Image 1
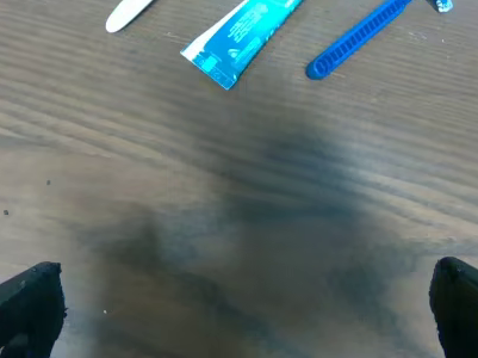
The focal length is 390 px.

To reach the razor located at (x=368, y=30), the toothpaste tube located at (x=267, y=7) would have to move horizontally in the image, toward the right.
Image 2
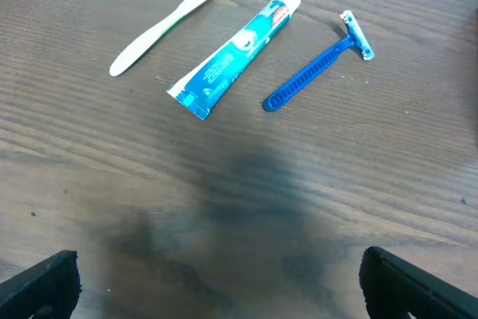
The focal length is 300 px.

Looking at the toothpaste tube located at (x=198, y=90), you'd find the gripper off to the right in this shot.
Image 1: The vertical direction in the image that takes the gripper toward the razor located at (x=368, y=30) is up.
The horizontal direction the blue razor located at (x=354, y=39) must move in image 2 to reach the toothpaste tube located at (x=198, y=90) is left.
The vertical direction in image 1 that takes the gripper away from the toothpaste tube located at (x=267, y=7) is down.
